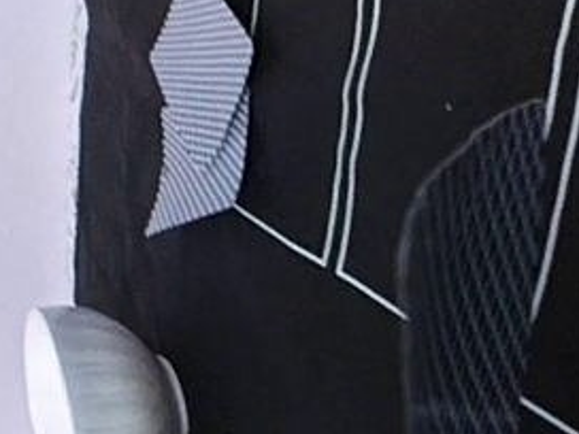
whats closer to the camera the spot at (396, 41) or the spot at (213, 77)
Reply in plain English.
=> The spot at (396, 41) is the nearer one.
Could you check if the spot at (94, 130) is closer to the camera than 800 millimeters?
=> Yes
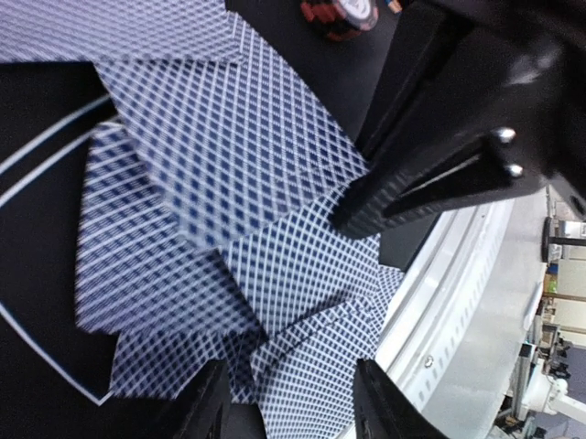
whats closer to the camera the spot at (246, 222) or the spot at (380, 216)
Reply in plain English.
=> The spot at (246, 222) is the nearer one.
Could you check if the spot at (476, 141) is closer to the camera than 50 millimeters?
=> No
